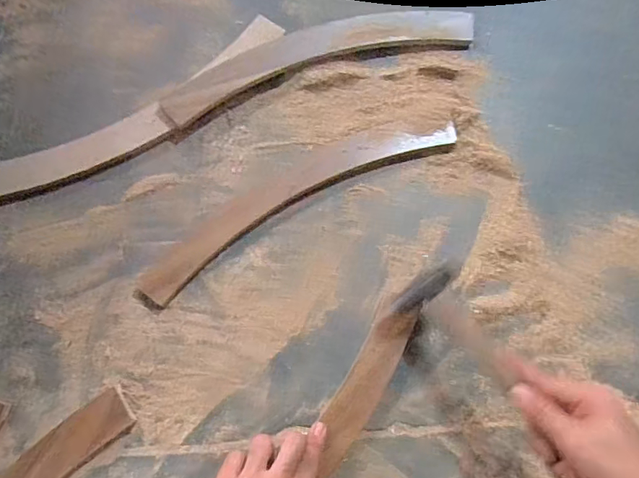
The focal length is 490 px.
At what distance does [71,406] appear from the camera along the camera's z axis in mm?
518

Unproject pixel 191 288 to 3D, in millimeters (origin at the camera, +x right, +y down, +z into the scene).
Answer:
(-151, 58, 570)

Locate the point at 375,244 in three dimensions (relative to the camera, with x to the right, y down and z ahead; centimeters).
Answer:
(6.9, 0.6, 59.8)

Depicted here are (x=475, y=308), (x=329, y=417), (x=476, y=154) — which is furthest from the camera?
(x=476, y=154)

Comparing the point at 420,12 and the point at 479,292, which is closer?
the point at 479,292

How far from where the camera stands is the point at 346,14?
718 mm

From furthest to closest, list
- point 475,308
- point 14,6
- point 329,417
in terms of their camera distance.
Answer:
point 14,6 > point 475,308 > point 329,417

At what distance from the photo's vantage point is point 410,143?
0.63 meters

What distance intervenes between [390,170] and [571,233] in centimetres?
23.9

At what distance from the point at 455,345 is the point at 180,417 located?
0.32 meters

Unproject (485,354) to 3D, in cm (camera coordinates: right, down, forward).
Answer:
(19.0, 13.2, 55.5)

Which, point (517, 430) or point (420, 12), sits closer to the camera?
point (517, 430)

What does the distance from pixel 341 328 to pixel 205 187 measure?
0.800 ft

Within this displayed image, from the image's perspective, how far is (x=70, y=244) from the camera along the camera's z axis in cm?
58.1

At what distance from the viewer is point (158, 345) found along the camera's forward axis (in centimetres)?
54.7

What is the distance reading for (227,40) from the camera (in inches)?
26.95

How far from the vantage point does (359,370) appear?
1.766 ft

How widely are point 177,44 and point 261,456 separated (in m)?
0.55

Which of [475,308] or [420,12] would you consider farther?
[420,12]

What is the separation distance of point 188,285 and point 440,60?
454mm

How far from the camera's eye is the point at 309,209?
0.61m

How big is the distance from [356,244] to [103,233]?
0.31 metres

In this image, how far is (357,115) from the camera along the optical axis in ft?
2.13
